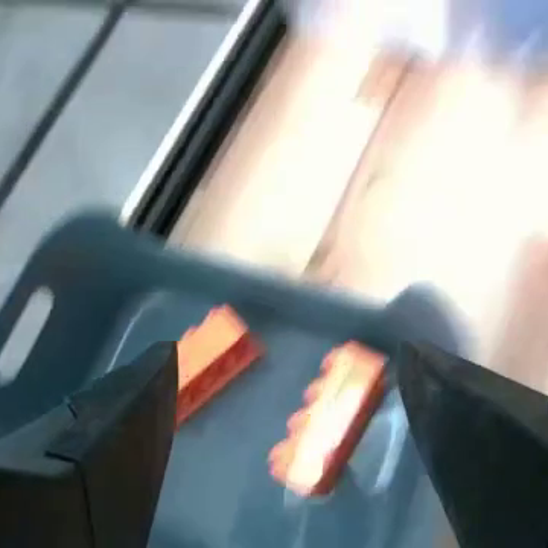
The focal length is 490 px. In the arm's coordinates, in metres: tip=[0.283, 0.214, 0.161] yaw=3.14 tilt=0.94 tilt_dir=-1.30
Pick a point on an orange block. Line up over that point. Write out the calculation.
Orange block: at (344, 395)
Going straight down, the gripper lands at: (377, 471)
Gap right in the picture ≈ -0.006 m
Gap up in the picture ≈ 0.027 m
Picture right, in the arm's axes = (cos(yaw), sin(yaw)) = (cos(3.14), sin(3.14)) = (-1.000, 0.002)
Picture up, in the arm's axes = (-sin(yaw), cos(yaw)) = (-0.002, -1.000)
Move = gap right × picture right + gap up × picture up = -0.006 × (-1.000, 0.002) + 0.027 × (-0.002, -1.000) = (0.006, -0.027) m
Target = tip + move = (0.283, 0.214) + (0.006, -0.027) = (0.289, 0.187) m
Distance to move = √(0.006² + (-0.027)²) = 0.028 m
Lined up already (within 0.02 m)? 0.028 ≥ 0.02, so no
